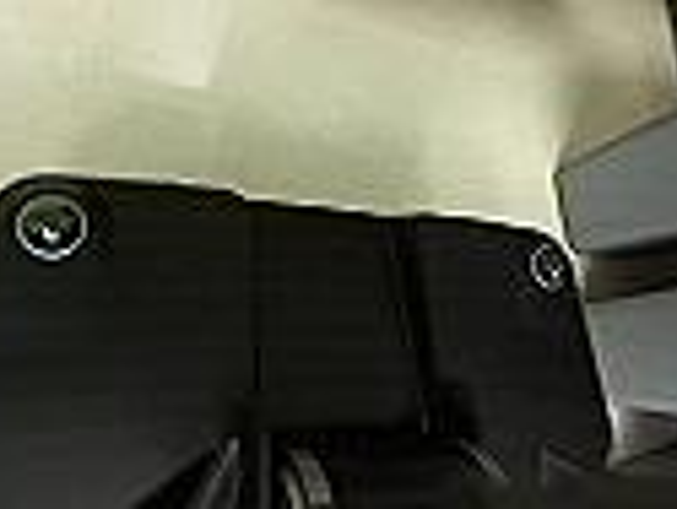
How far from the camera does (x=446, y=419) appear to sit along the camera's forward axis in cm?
48.6

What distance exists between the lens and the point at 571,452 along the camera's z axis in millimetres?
546

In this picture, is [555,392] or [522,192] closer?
[555,392]

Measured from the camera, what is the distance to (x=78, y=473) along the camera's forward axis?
36.7 cm

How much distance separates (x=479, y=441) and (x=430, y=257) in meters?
0.191

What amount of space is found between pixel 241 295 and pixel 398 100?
2.167 feet

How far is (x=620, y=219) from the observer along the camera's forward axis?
3.117 ft

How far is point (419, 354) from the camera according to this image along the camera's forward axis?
518 millimetres

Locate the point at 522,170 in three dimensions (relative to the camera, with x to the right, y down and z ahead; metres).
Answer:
(0.386, -0.177, 1.063)

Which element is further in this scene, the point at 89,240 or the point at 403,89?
the point at 403,89

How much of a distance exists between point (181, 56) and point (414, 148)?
45.3cm

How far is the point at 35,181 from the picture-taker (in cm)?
41.0

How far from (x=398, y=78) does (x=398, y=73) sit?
13 mm

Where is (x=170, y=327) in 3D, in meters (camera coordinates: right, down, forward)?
(-0.145, 0.063, 0.416)

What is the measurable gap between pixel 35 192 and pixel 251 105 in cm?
49.5

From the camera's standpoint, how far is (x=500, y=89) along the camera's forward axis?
1093 millimetres

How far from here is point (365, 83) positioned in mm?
950

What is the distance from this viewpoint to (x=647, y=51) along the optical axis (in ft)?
4.413

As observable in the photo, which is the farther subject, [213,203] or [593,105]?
[593,105]

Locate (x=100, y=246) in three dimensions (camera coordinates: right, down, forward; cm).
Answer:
(-20.7, -0.7, 41.5)

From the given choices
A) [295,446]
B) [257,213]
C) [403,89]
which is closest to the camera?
[295,446]

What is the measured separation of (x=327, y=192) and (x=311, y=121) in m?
0.134

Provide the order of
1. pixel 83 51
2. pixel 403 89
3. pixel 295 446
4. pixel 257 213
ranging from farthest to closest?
pixel 403 89 > pixel 83 51 > pixel 257 213 > pixel 295 446
